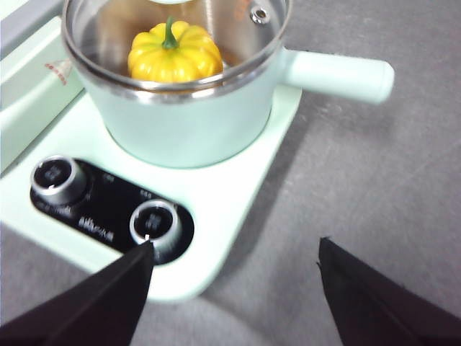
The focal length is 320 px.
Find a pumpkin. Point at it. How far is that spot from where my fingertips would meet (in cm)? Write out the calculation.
Where the fingertips would meet: at (238, 249), depth ≈ 12.3 cm
Pumpkin: at (174, 52), depth ≈ 26.2 cm
Forward = object depth - fingertip depth = 26.2 - 12.3 = 13.9 cm
Right of the fingertips ≈ -5.0 cm
Down from the fingertips ≈ -12.5 cm
Distance = √(forward² + right² + down²) = √(13.9² + (-5.0)² + (-12.5)²) = 19.4 cm
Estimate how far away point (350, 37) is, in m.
0.43
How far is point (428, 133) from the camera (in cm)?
35.8
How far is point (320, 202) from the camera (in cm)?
31.5
